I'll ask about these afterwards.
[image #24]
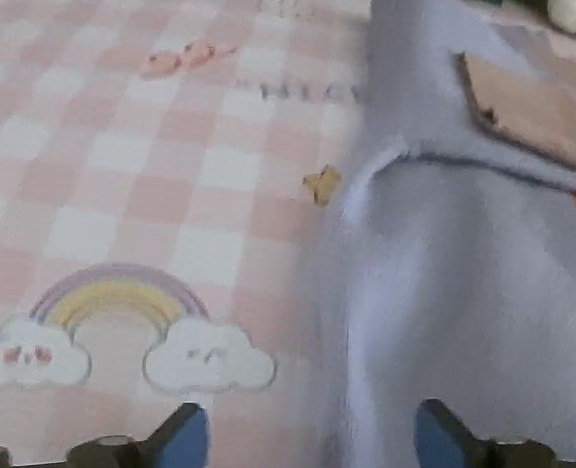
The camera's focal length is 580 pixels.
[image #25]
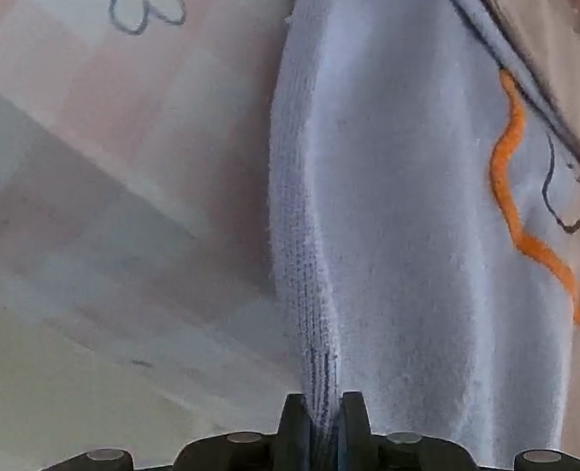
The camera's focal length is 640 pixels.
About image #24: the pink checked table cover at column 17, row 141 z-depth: 10.0 in.
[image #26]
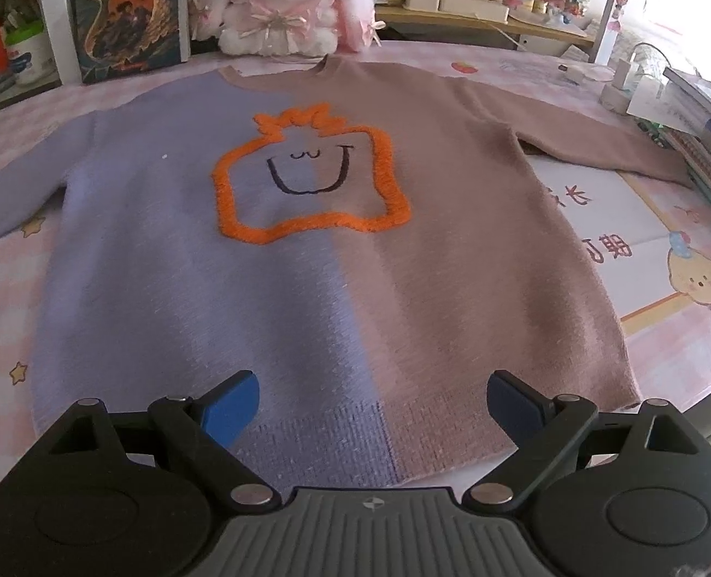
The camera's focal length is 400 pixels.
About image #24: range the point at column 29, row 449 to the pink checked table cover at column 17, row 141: 6.0 in.
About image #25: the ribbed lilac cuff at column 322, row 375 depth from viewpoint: 4.9 in.
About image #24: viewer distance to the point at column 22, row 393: 6.8 in.
